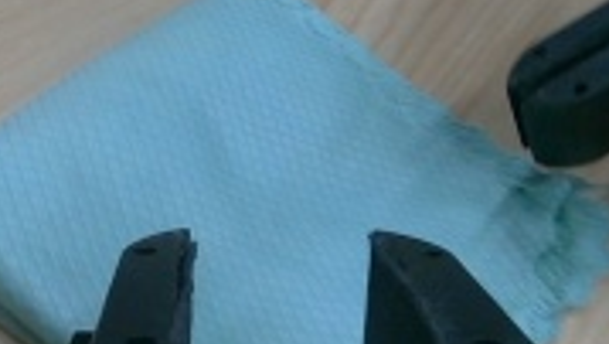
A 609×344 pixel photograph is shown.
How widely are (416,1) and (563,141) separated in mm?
97

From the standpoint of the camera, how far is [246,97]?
0.653 ft

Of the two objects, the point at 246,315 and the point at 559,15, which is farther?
the point at 559,15

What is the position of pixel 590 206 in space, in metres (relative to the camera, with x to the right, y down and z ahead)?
(0.075, 0.010, 0.207)

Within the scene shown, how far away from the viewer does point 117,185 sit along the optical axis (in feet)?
0.542

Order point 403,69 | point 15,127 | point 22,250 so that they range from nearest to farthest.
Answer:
point 22,250, point 15,127, point 403,69

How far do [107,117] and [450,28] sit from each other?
123 millimetres

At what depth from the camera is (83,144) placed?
0.168m

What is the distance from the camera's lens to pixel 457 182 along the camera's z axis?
0.656 ft

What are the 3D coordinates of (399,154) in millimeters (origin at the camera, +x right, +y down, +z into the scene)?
(24, -4, 200)

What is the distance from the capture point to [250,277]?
0.161 m

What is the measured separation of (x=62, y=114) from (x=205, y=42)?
1.95 inches

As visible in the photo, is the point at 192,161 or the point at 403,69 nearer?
the point at 192,161

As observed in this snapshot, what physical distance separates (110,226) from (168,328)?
85 millimetres

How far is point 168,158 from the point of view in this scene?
17.6 cm

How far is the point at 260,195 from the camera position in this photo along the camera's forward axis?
17.8 centimetres

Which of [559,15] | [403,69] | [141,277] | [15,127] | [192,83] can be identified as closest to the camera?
[141,277]

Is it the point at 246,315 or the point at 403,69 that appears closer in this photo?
the point at 246,315

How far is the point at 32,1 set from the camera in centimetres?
20.9

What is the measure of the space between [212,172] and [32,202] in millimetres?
44

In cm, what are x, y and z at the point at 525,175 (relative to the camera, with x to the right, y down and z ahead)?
(5.8, 0.2, 20.8)

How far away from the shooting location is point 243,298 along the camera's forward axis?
157mm
